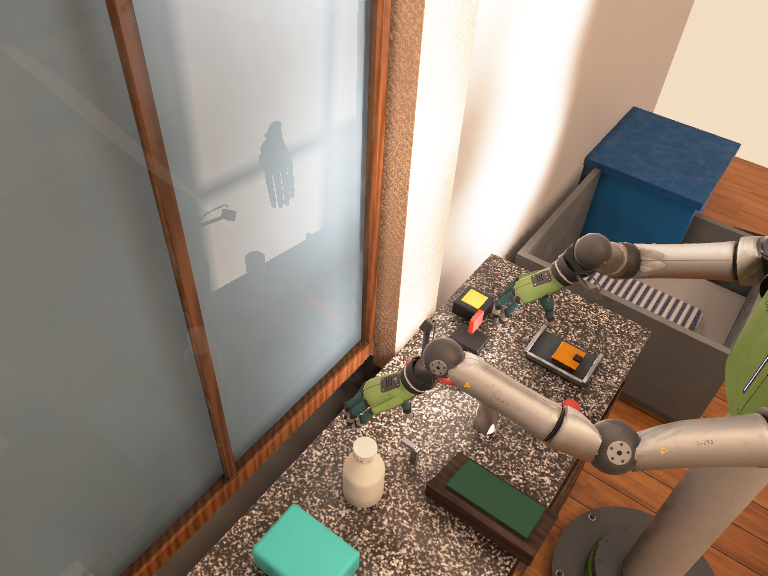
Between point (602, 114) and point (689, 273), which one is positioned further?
point (602, 114)

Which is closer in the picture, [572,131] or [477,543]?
[477,543]

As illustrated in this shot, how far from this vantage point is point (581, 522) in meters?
2.25

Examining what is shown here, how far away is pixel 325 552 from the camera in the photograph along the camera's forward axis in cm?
130.9

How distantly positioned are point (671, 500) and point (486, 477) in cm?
59.3

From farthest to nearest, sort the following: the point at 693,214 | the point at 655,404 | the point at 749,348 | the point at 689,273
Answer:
1. the point at 693,214
2. the point at 655,404
3. the point at 689,273
4. the point at 749,348

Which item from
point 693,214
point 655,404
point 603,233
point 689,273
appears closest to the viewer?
point 689,273

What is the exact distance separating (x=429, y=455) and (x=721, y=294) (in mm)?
2131

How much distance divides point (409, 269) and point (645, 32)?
2003mm

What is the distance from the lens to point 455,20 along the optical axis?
122.8 cm

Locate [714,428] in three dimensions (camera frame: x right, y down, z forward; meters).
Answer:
(0.553, 0.235, 1.109)

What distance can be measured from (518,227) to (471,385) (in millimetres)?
1587

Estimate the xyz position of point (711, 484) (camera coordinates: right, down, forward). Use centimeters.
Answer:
(77.4, 46.5, 156.6)

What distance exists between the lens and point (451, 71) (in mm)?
1306

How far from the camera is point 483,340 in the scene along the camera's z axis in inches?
70.39

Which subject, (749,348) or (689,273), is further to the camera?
(689,273)

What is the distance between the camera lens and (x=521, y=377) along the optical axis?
1.73 meters

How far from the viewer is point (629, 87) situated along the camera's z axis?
122.49 inches

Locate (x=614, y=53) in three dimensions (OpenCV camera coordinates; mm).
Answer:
(918, -934, 2638)

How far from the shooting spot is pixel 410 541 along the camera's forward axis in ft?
4.61

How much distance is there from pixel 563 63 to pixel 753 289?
1.42 meters

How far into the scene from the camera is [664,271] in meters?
1.54

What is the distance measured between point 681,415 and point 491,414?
52.96 inches
